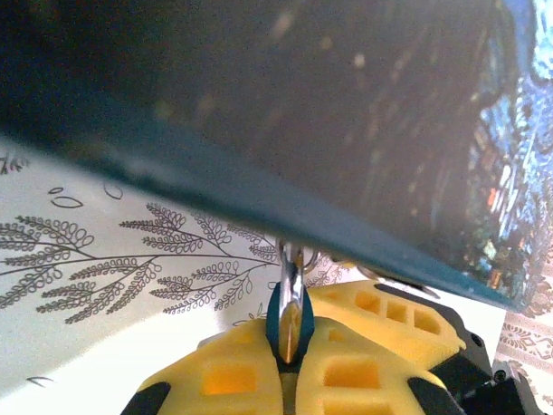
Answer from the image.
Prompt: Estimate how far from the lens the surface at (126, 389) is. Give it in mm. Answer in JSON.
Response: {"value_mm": 99}

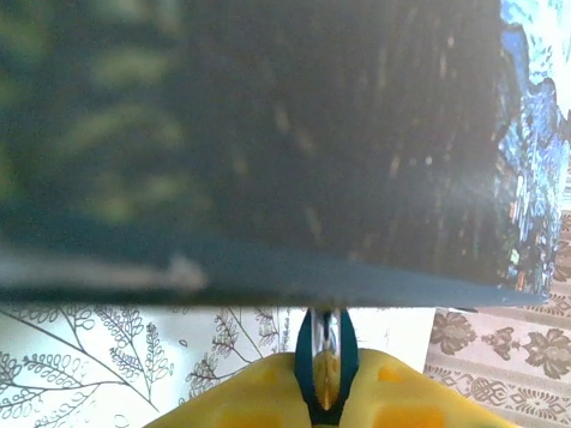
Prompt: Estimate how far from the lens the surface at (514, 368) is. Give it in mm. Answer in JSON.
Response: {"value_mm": 611}

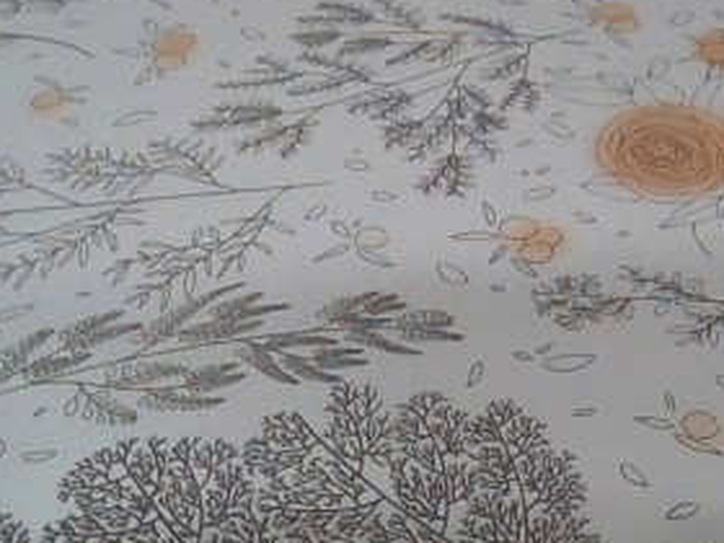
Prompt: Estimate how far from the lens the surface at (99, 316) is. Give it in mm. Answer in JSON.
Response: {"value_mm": 245}

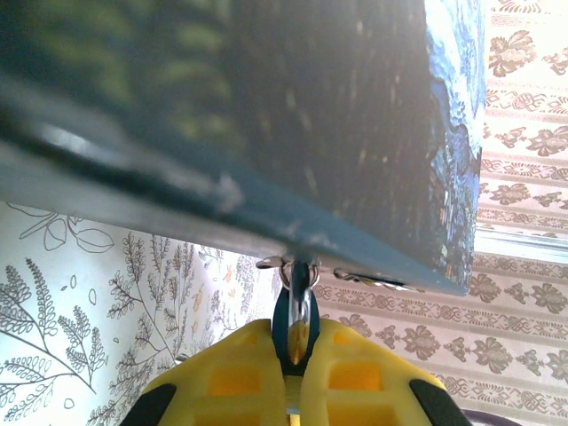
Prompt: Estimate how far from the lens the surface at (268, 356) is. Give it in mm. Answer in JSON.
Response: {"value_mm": 72}

